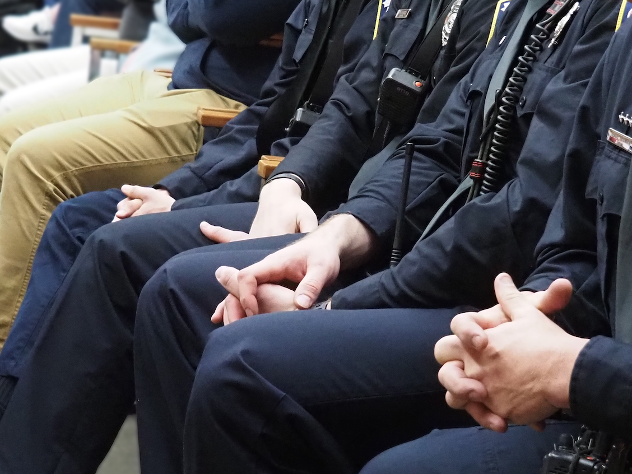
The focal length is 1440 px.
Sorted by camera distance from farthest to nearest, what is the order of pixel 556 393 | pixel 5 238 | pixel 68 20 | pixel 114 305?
1. pixel 68 20
2. pixel 5 238
3. pixel 114 305
4. pixel 556 393

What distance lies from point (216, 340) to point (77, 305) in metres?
0.47

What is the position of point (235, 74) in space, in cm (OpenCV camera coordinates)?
(-16, -31, 276)

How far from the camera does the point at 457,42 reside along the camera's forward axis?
6.59 ft

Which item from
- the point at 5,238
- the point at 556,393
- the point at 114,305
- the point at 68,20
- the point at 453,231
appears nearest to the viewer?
the point at 556,393

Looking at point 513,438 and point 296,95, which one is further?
point 296,95

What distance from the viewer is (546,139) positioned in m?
1.65

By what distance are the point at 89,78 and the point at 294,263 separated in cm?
198

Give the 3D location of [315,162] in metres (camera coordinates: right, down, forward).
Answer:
(0.00, -0.11, 2.16)

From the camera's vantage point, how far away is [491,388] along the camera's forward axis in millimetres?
1363

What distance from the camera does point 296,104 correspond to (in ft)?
7.93

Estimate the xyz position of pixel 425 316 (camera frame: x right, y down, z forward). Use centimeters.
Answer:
(13, 9, 168)

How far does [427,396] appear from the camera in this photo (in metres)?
1.62

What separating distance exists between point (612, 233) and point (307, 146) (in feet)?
2.65

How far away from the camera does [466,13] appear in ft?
6.56

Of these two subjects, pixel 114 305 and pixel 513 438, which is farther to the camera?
pixel 114 305

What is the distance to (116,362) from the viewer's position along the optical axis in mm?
2067

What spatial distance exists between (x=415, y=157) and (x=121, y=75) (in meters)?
1.31

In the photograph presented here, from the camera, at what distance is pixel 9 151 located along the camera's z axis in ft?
8.89

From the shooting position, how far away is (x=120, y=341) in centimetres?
207

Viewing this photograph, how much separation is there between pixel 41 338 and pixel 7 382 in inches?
6.8

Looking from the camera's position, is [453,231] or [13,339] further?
[13,339]

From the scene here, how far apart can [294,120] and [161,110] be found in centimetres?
45
